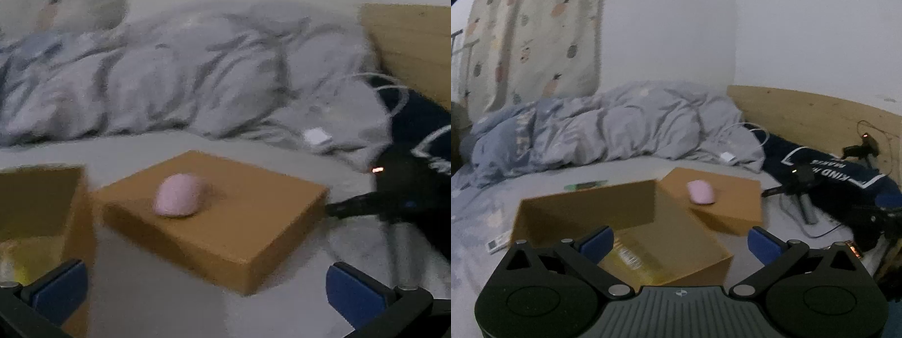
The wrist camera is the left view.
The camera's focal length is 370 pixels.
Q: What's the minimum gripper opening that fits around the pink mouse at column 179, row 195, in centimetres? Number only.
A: 6.4
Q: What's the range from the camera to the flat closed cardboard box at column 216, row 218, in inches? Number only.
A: 19.5
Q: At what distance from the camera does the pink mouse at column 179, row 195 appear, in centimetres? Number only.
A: 50.6
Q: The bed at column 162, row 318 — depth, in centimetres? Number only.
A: 39.1
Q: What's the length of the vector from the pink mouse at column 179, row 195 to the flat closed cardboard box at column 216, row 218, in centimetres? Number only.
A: 6.0
